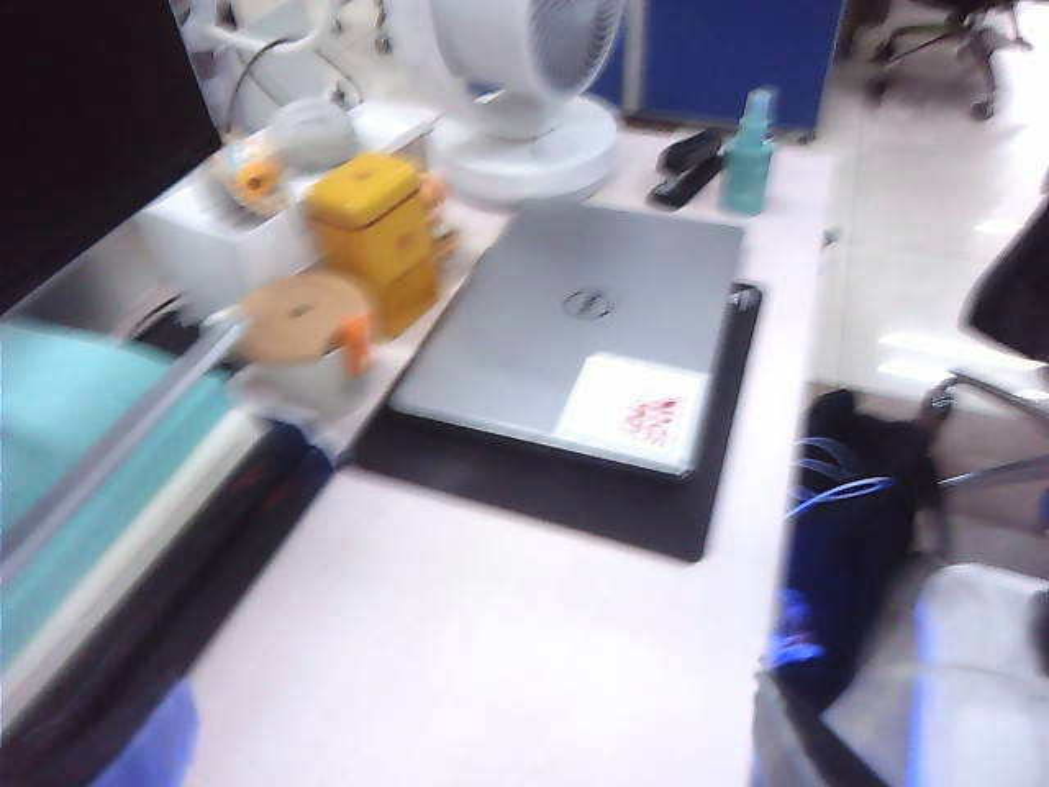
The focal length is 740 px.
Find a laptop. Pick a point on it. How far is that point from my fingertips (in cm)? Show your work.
Where the fingertips would meet: at (465, 693), depth ≈ 9.5 cm
Laptop: at (577, 343), depth ≈ 60.3 cm
Forward = object depth - fingertip depth = 60.3 - 9.5 = 50.8 cm
Right of the fingertips ≈ 4.1 cm
Down from the fingertips ≈ -8.0 cm
Distance = √(forward² + right² + down²) = √(50.8² + 4.1² + (-8.0)²) = 51.6 cm
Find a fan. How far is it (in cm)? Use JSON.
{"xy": [508, 64], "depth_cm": 69.0}
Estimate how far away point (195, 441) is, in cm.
46.7
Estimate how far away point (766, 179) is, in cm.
75.2
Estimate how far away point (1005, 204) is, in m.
2.174
